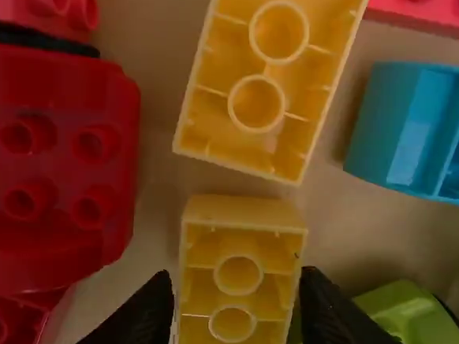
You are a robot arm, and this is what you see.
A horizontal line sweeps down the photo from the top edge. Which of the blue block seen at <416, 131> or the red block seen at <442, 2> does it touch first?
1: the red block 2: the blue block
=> 1: the red block
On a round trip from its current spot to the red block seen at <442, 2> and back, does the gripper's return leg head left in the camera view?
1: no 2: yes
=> 2: yes
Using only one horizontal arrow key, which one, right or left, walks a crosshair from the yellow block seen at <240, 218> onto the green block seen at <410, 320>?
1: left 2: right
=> 2: right
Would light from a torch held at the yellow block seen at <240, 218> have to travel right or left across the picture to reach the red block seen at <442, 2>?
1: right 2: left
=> 1: right
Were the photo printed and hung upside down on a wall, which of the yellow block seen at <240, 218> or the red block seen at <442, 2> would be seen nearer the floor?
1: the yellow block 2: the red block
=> 2: the red block
